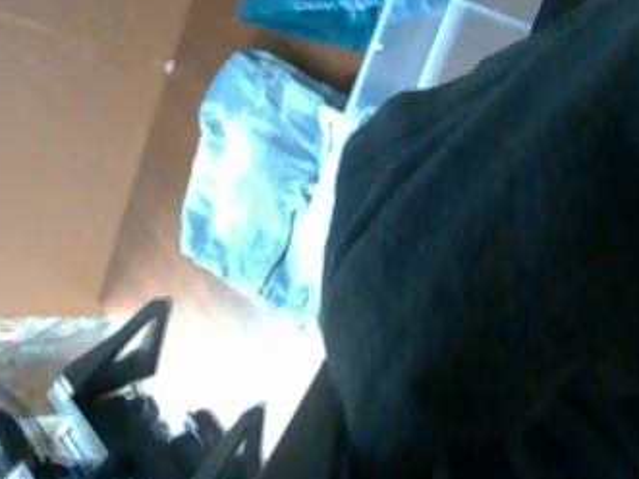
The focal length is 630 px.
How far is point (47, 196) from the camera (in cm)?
86.5
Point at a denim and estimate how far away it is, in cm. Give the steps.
Location: (261, 132)
Endpoints: (245, 297), (274, 57)
Size in pixels = √((274 − 245)² + (297 − 57)²) = 242 px
Real size ≈ 25.0 cm
Depth = focal length × real size ÷ size in pixels = 630 × 25.0 ÷ 242 = 65.1 cm
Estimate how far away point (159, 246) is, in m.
0.836
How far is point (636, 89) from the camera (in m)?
0.080
